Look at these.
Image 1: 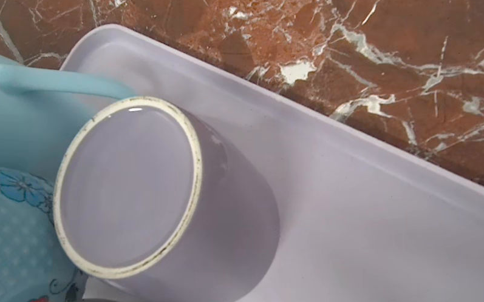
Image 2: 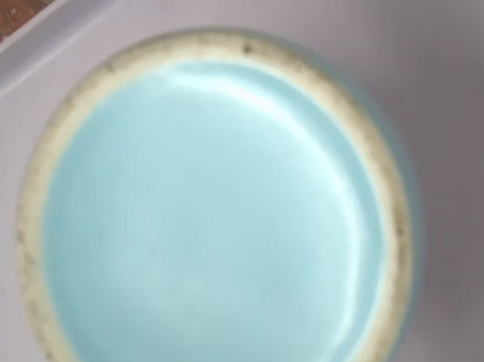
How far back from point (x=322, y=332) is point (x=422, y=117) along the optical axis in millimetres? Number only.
94
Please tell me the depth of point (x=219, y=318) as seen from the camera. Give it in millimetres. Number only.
59
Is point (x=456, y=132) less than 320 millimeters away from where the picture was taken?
yep
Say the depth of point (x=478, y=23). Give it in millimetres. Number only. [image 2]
146
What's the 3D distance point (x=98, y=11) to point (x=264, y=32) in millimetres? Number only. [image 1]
157
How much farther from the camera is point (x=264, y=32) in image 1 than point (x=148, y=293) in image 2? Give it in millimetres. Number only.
221
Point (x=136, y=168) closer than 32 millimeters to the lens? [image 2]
nope
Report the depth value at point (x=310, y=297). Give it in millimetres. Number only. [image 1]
208
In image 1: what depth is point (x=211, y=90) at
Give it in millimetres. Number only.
275
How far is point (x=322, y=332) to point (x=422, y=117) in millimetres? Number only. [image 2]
115
